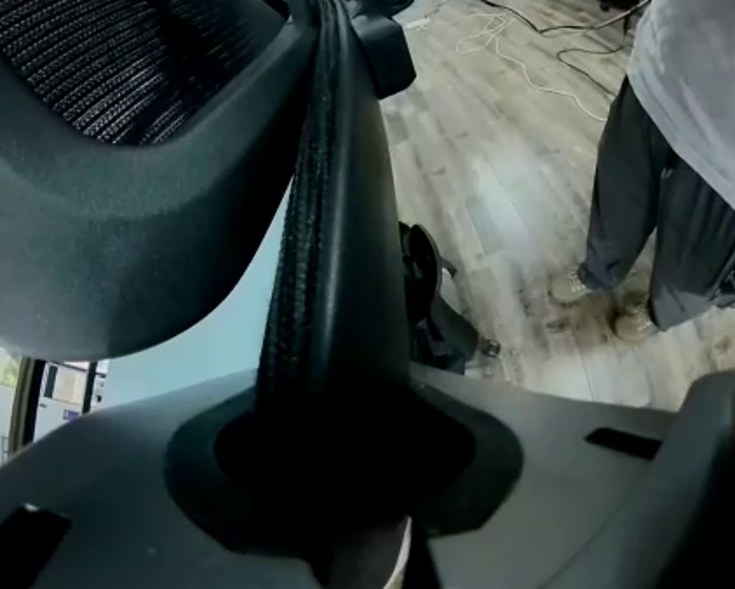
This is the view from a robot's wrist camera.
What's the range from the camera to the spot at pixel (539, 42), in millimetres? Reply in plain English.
Measured from the camera, the spot at pixel (539, 42) is 1249 millimetres away.
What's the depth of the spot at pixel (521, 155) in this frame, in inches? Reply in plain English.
From the viewpoint of this photo, the spot at pixel (521, 155) is 45.9 inches away.
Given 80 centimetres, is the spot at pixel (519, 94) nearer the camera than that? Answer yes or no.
no
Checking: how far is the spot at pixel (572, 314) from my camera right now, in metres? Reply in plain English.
The depth of the spot at pixel (572, 314) is 0.931 metres.
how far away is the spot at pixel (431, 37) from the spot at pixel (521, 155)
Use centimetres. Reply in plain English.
The 3D distance between the spot at pixel (521, 155) and the spot at pixel (431, 37) comes to 183.1 centimetres.
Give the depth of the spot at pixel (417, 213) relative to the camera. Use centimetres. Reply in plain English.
The distance from the camera to the spot at pixel (417, 213) is 134.1 centimetres.
